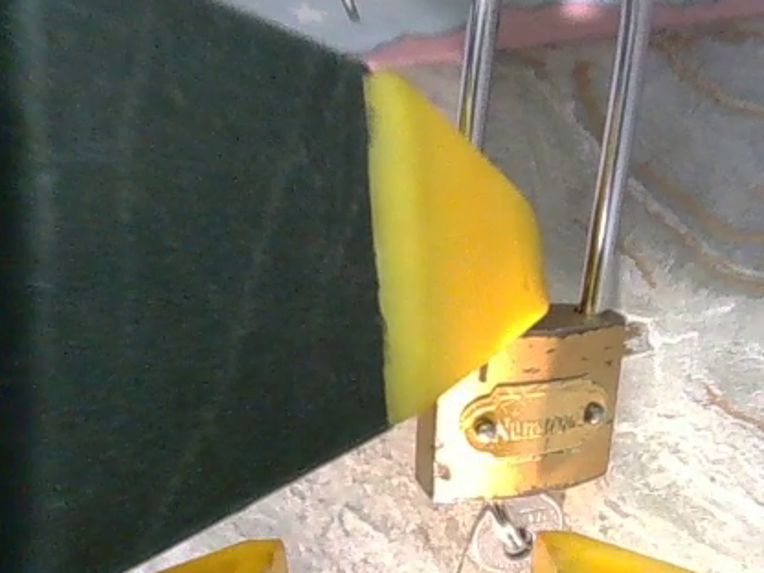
In image coordinates, the gripper lies on the following side of the brass padlock at <529, 419>: left.
Considering only the image's vertical axis, the way the small silvery key at <507, 531> lies from the brass padlock at <529, 419> is down.
To line up with the small silvery key at <507, 531>, the gripper should sidestep right.
